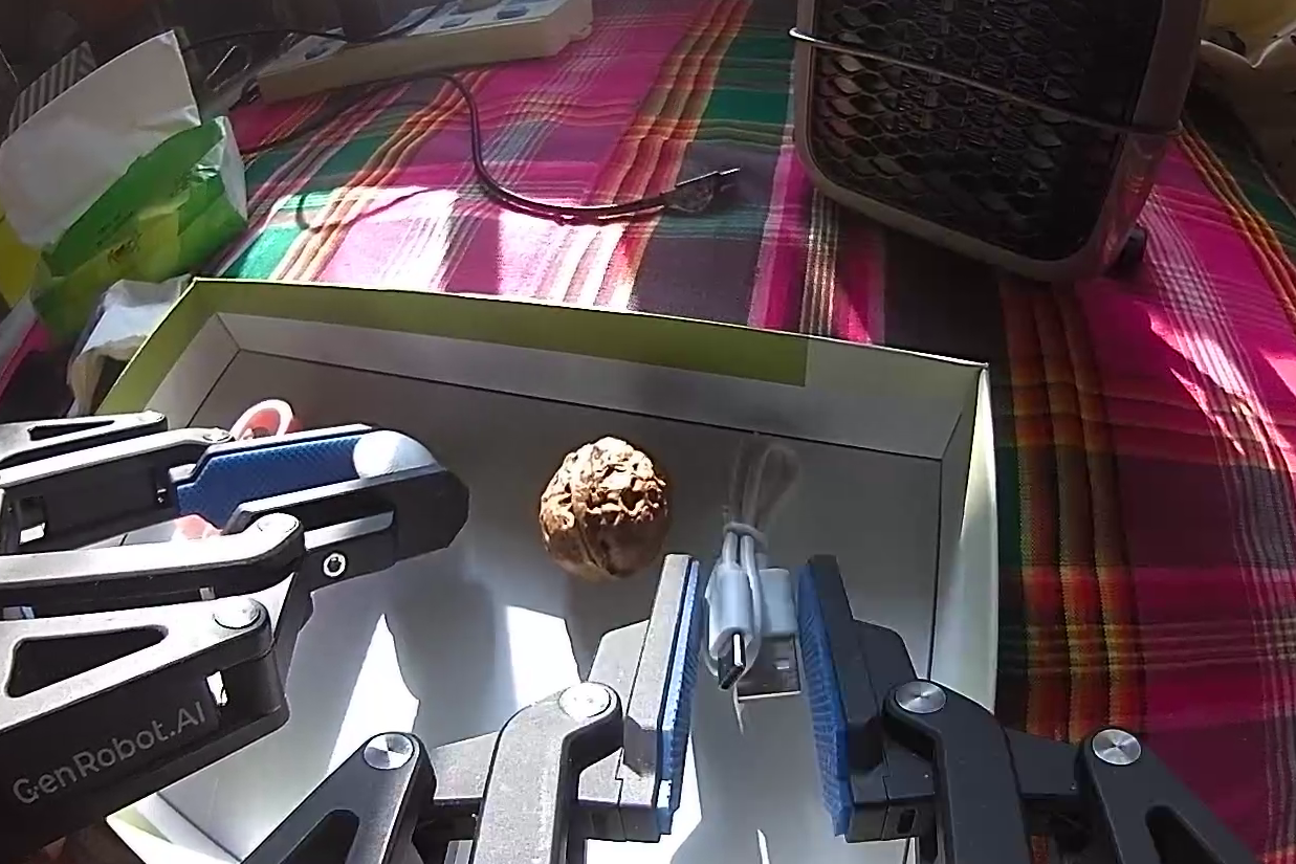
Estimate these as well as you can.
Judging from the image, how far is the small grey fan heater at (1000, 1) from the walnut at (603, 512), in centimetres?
15 centimetres
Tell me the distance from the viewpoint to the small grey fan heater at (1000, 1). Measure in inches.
5 inches
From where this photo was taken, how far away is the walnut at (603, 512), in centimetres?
12 centimetres
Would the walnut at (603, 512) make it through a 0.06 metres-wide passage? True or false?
True
